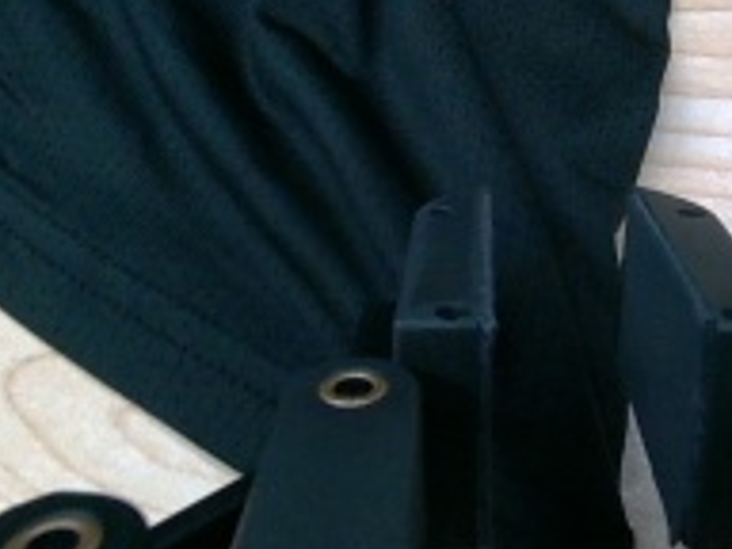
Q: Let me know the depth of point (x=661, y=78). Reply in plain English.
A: Point (x=661, y=78) has a depth from the camera of 150 mm.
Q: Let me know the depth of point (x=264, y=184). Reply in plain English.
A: Point (x=264, y=184) has a depth from the camera of 140 mm.
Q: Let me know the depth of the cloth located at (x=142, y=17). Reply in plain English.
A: The cloth located at (x=142, y=17) has a depth from the camera of 169 mm.
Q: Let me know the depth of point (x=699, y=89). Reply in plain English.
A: Point (x=699, y=89) has a depth from the camera of 150 mm.
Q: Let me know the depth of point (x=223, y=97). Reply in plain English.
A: Point (x=223, y=97) has a depth from the camera of 156 mm.
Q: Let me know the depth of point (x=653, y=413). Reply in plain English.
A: Point (x=653, y=413) has a depth from the camera of 88 mm.
